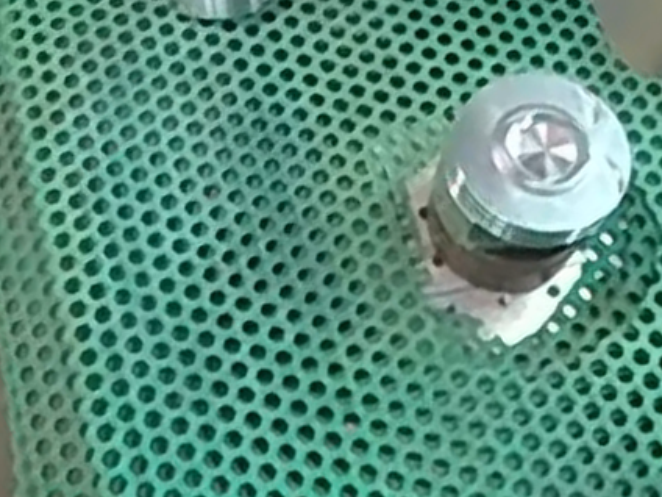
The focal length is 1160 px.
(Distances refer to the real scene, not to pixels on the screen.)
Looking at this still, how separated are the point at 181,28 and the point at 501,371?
0.761 ft

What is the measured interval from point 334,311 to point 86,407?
0.120 metres

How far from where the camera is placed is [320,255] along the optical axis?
0.546m

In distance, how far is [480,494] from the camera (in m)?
0.512

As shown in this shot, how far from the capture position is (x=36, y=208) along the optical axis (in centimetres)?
54.7

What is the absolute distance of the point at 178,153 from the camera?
56.1 cm

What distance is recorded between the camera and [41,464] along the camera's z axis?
1.663 feet

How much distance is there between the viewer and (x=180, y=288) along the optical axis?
536 millimetres

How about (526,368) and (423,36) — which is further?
(423,36)

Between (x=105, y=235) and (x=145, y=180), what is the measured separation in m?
0.034

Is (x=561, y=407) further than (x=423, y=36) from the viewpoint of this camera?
No

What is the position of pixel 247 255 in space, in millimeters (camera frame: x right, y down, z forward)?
(-39, 3, 543)

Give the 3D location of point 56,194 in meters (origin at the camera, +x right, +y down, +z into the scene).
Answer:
(-0.131, -0.026, 0.547)

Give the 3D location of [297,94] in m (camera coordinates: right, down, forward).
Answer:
(-0.017, -0.077, 0.576)

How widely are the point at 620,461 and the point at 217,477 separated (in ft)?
0.580

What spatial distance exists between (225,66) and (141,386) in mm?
169

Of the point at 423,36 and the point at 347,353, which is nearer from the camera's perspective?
the point at 347,353

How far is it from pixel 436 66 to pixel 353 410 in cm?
18.0

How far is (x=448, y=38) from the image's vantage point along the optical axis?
1.922ft

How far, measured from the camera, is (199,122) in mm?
569

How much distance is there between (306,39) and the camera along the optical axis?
1.930ft
